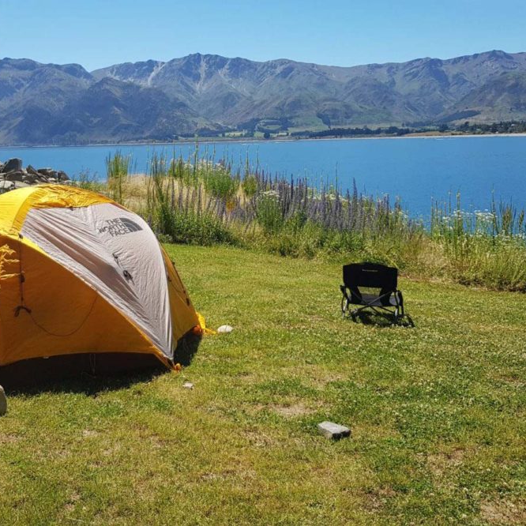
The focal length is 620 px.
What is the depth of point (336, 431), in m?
5.602
